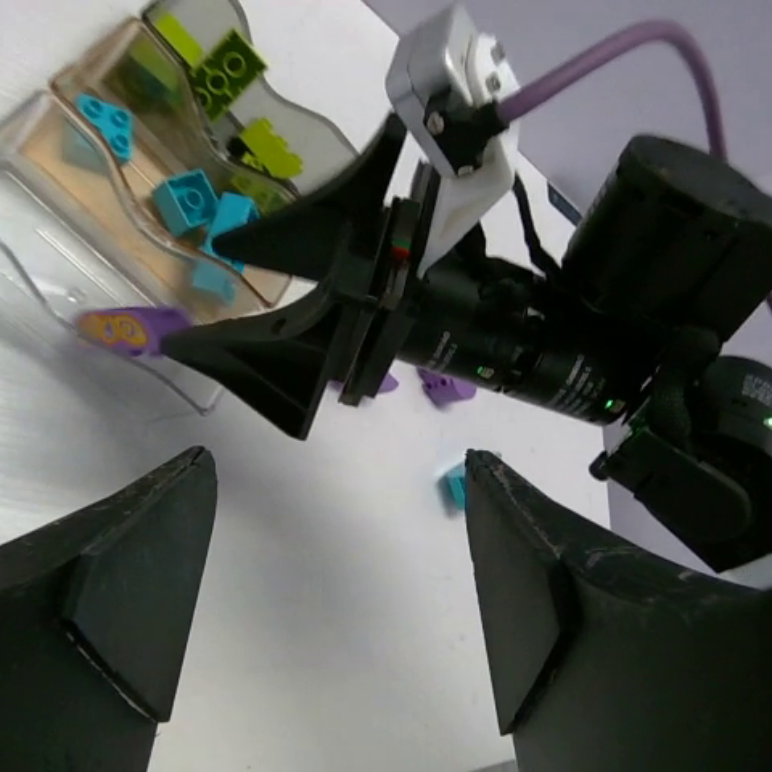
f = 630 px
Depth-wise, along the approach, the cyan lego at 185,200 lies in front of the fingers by 26 centimetres.
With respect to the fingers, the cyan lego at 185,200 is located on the left.
